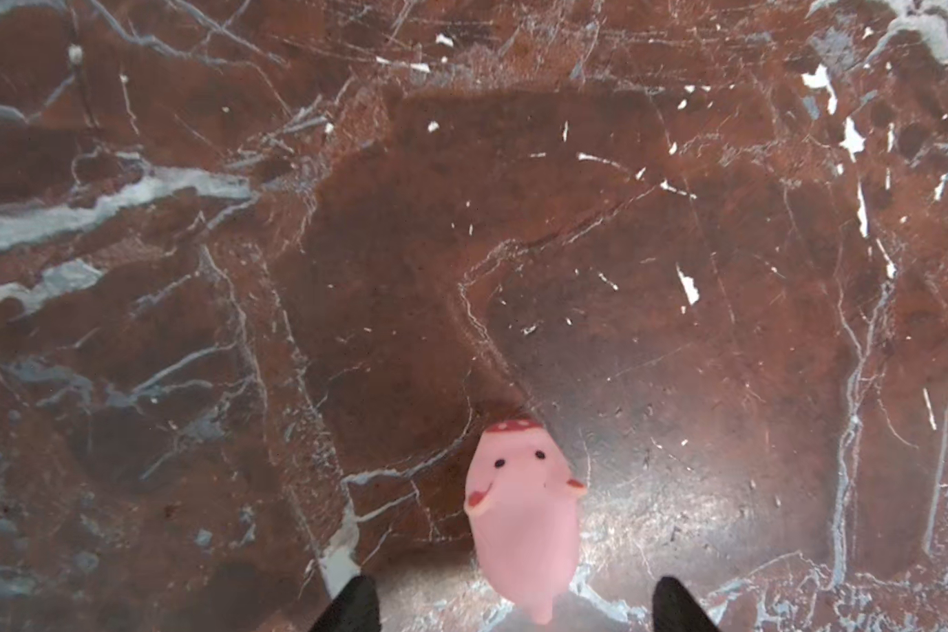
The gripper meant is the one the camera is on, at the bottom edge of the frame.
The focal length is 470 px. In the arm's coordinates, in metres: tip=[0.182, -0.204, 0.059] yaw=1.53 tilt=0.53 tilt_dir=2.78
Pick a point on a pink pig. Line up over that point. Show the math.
Pink pig: at (524, 518)
Spot straight below the gripper: (496, 551)
Gap right in the picture: about 0.008 m
Gap up in the picture: about 0.008 m
Picture right, in the arm's axes = (cos(yaw), sin(yaw)) = (cos(1.53), sin(1.53)) = (0.041, 0.999)
Picture up, in the arm's axes = (-sin(yaw), cos(yaw)) = (-0.999, 0.041)
Move = gap right * picture right + gap up * picture up = 0.008 * (0.041, 0.999) + 0.008 * (-0.999, 0.041) = (-0.008, 0.008) m
Goal = tip + move = (0.182, -0.204) + (-0.008, 0.008) = (0.174, -0.196) m
Length of the move = sqrt((-0.008)^2 + 0.008^2) = 0.011 m
Lined up before moving (within 0.02 m)? 0.011 < 0.02, so yes
